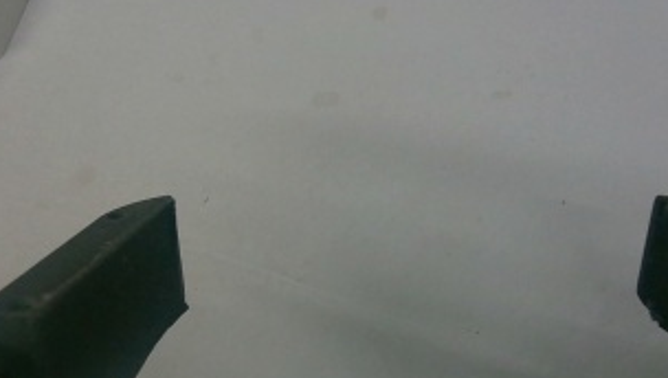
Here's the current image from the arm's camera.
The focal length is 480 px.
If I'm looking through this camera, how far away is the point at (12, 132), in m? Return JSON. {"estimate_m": 0.192}
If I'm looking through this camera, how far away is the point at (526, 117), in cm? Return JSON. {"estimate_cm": 14.5}
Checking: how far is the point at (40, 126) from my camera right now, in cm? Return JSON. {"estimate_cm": 19.0}
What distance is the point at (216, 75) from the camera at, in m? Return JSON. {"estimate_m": 0.182}
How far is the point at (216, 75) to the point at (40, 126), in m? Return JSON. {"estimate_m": 0.071}
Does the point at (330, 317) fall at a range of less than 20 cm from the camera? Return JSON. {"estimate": true}
